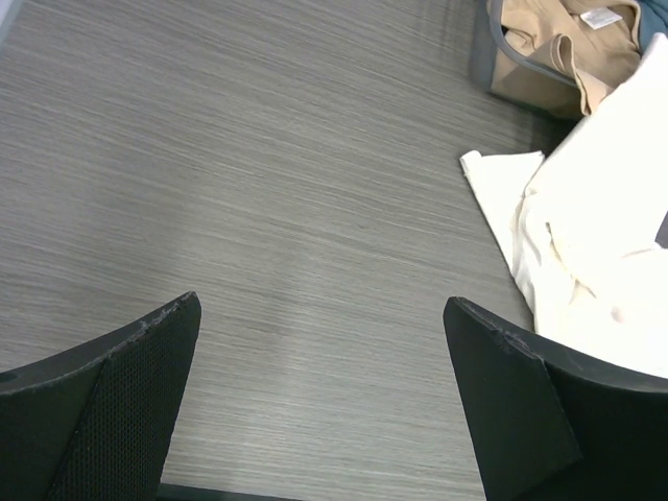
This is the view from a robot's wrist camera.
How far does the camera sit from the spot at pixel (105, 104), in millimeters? 354
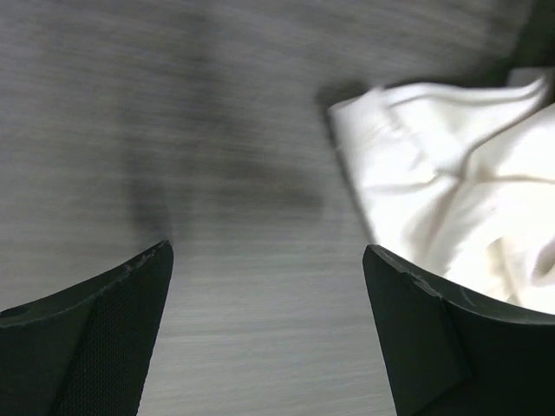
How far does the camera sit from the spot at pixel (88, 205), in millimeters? 137
